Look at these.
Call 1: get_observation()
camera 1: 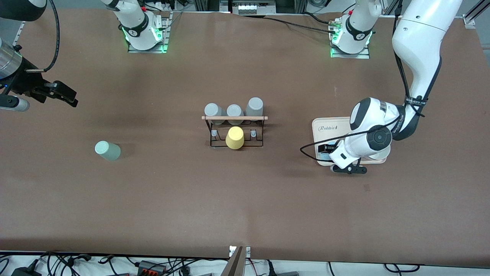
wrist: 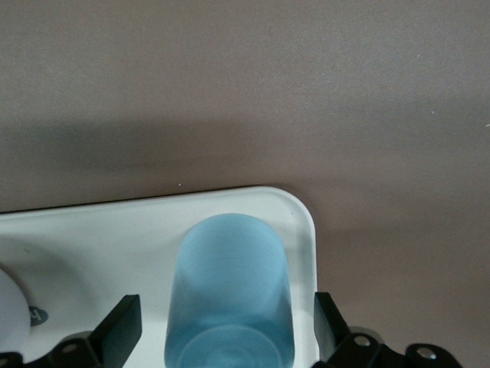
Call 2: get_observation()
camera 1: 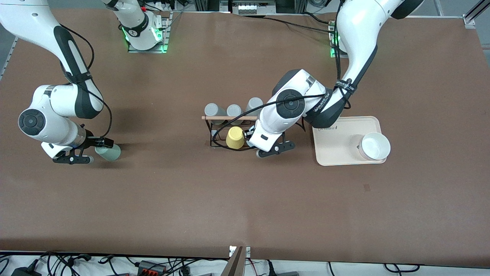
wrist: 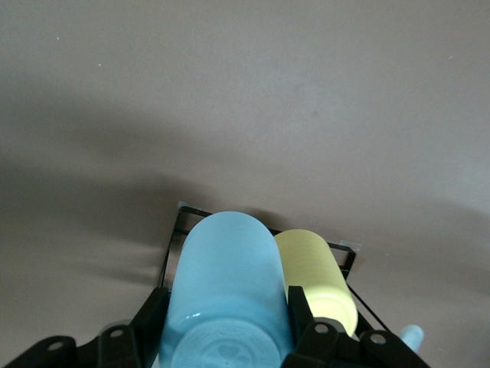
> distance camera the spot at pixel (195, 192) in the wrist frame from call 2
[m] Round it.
Estimated at 0.34 m.
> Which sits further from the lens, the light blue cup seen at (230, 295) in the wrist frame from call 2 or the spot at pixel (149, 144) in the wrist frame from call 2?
The spot at pixel (149, 144) in the wrist frame from call 2, it's more distant.
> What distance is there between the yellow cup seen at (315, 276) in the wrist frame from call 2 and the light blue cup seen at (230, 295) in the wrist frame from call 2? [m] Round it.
Estimated: 0.12 m.
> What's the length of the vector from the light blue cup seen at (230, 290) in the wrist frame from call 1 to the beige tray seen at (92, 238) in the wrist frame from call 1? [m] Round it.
I get 0.12 m.
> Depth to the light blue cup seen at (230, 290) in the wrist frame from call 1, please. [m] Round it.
Roughly 0.13 m from the viewpoint.
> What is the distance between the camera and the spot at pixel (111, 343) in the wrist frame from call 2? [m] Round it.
0.11 m, roughly.
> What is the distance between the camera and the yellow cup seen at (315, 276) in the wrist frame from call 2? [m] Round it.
Roughly 0.23 m from the viewpoint.
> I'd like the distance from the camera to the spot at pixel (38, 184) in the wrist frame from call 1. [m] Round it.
Estimated at 0.19 m.
